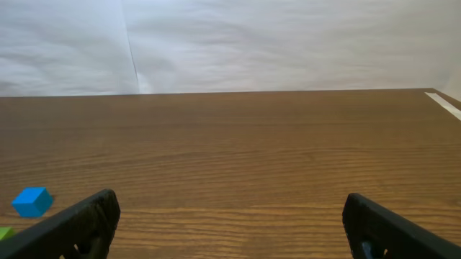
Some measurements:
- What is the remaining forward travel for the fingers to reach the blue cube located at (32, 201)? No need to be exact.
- 5 in.
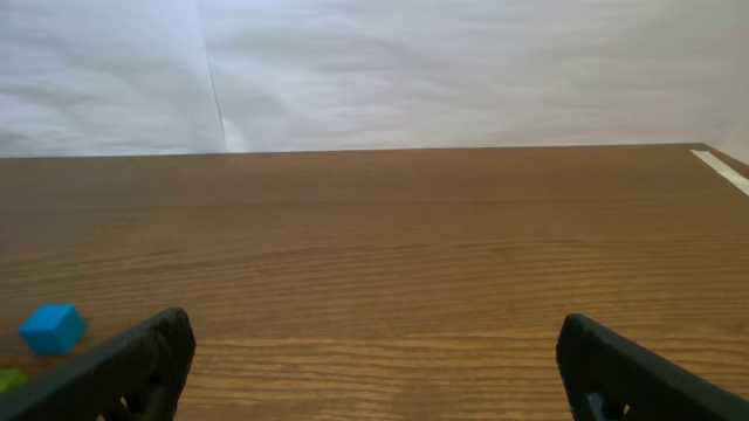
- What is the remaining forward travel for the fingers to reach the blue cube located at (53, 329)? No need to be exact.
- 5 in.
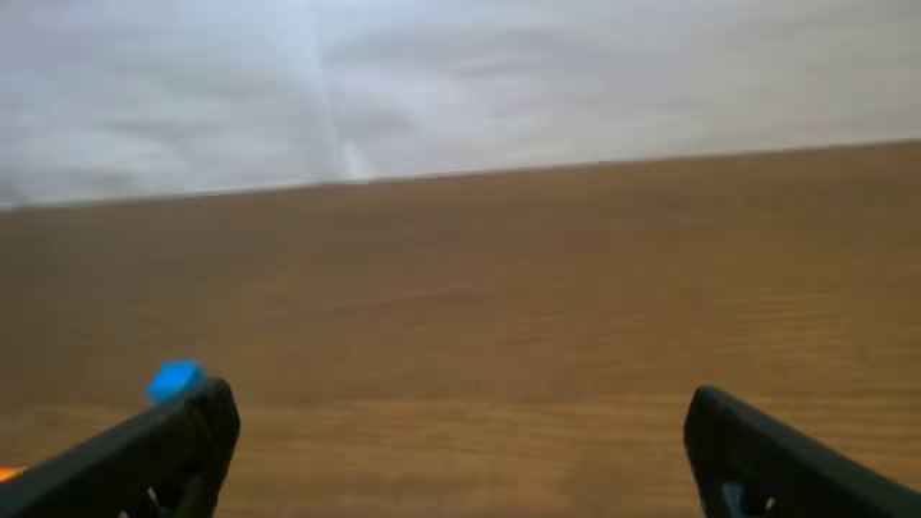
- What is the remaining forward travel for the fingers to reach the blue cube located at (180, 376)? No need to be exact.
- 7 in.
